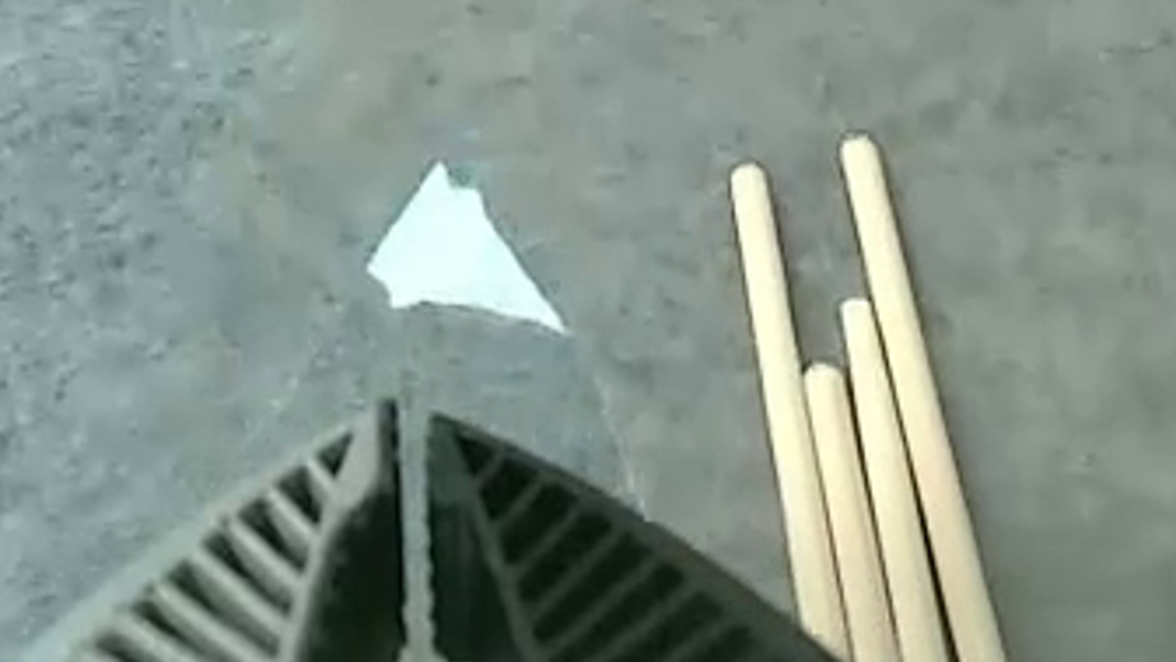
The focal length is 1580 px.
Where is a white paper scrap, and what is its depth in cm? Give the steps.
Location: (453, 250)
Edge pixels: (406, 307), (506, 242)
Span in pixels = sqrt((506 - 406)^2 + (307 - 242)^2) = 119 px
Physical span: about 1.9 cm
Depth = focal length * physical span / span in pixels = 1580 * 1.9 / 119 = 25.2 cm
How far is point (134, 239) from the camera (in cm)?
26.5
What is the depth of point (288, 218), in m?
0.261
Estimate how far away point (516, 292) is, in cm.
24.6
